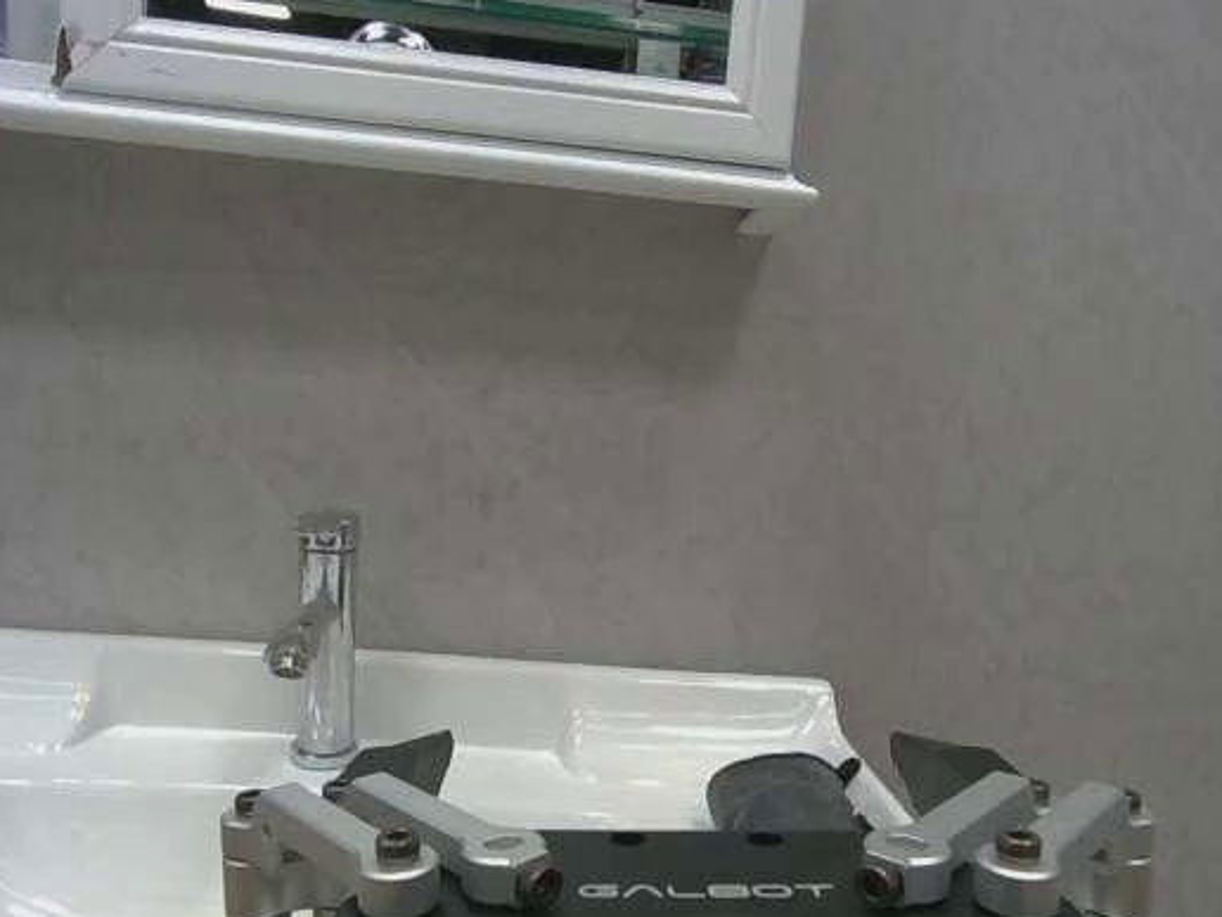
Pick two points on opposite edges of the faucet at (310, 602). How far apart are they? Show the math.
True size ≈ 19.4 cm
Edge pixels: (307, 766), (313, 512)
Apparent size = √((313 - 307)² + (766 - 512)²) = 254 px
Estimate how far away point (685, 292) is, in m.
0.755
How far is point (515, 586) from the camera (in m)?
0.776
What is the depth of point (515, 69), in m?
0.620
